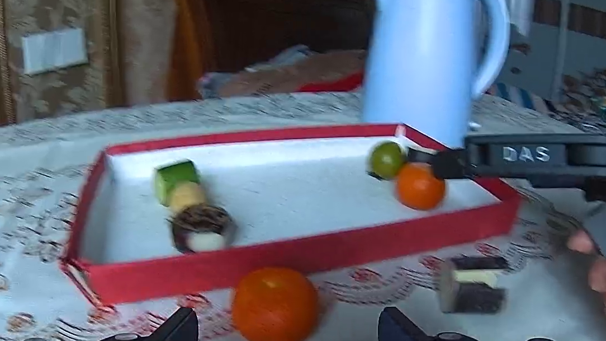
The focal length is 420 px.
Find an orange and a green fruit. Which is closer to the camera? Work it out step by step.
Orange: at (275, 300), depth: about 19.4 cm
Green fruit: at (387, 156), depth: about 37.0 cm
Depths: 19.4 < 37.0
Closer to the camera: orange
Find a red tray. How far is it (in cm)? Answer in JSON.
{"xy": [300, 197], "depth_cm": 34.7}
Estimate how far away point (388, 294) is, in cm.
24.0
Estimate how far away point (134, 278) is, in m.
0.210
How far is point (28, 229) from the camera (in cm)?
28.9
